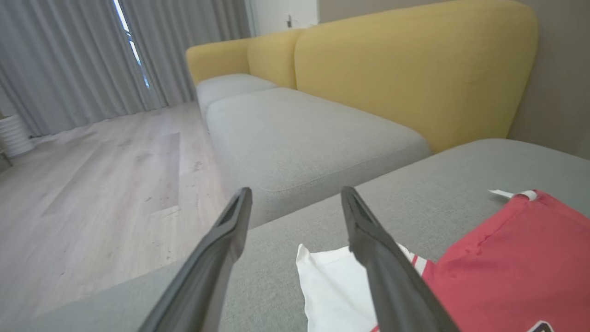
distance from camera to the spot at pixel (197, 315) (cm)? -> 5.6
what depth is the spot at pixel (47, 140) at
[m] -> 2.372
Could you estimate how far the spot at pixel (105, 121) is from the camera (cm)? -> 278.8
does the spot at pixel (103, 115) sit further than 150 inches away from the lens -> No
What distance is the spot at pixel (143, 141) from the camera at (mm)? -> 1917
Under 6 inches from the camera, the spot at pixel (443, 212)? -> No
